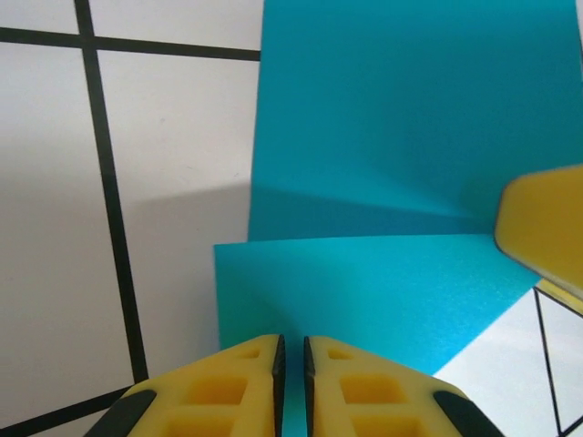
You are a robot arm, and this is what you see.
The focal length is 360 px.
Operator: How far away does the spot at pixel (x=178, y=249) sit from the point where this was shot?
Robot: 11.0 centimeters.
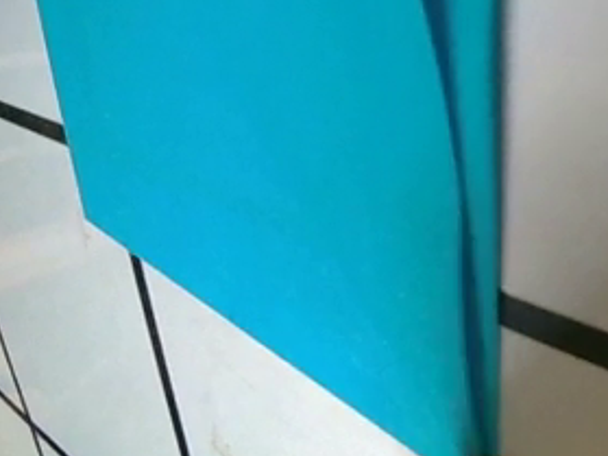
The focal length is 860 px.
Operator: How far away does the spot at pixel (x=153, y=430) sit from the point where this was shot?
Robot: 17.6 centimeters.
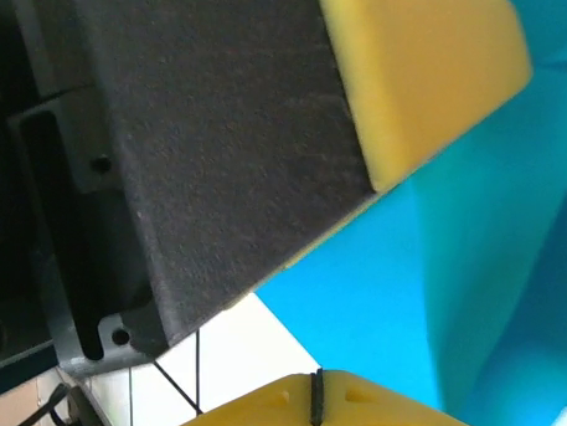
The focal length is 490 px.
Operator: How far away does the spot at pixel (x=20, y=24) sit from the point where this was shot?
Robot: 7.6 centimeters.
